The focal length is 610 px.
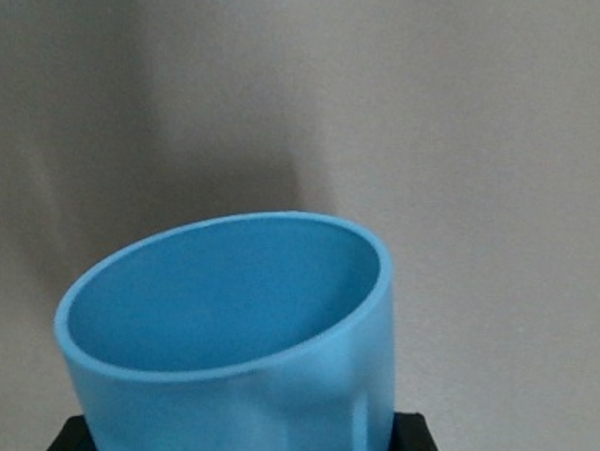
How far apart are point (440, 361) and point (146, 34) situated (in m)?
0.145

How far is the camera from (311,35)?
0.193 meters

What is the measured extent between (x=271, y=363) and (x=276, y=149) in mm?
97

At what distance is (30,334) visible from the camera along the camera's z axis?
0.193m

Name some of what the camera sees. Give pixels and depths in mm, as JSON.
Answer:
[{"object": "cup", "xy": [238, 371], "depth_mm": 110}]

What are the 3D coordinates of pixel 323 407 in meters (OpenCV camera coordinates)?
(0.005, 0.035, 0.119)

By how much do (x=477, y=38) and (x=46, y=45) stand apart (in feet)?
0.448

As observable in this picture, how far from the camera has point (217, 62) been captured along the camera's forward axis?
0.625ft

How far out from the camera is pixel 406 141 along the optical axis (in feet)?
0.658

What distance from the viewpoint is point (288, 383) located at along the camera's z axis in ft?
0.373

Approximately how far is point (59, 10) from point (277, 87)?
2.79 inches

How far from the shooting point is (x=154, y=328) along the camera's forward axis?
0.552 ft

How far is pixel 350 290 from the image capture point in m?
0.161

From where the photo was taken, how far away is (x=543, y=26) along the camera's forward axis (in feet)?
0.663

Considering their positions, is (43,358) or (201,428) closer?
(201,428)

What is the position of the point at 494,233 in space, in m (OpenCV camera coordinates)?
(0.066, 0.003, 0.209)

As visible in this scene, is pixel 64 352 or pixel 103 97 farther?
pixel 103 97

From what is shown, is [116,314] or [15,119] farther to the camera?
[15,119]
